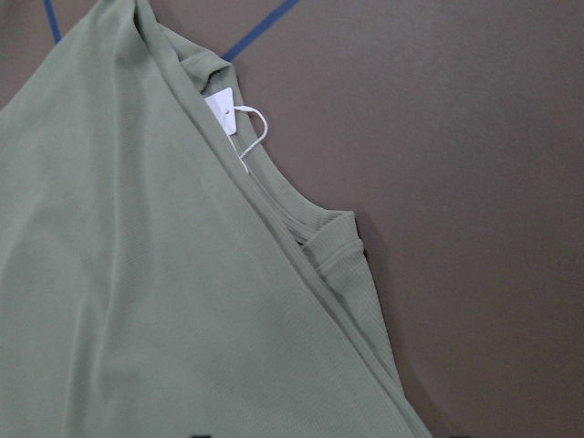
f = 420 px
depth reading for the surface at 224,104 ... 12.8 in
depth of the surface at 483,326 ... 8.5 in
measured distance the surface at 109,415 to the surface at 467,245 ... 10.8 in
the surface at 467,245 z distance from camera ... 8.9 in
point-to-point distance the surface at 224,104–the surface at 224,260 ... 4.8 in
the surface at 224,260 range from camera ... 11.5 in
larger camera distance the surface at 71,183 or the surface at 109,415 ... the surface at 71,183
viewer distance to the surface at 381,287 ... 9.5 in
